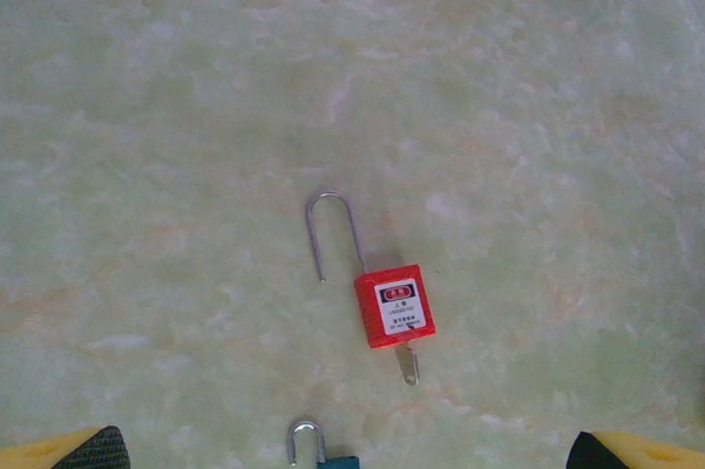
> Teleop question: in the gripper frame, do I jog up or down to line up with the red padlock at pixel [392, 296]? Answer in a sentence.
In the gripper's own frame, the vertical direction toward the red padlock at pixel [392, 296] is down.
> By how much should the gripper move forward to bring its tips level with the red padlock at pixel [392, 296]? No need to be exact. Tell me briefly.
7 inches more.
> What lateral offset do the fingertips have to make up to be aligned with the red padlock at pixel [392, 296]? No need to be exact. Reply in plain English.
For the red padlock at pixel [392, 296]: 1 inch to the right.
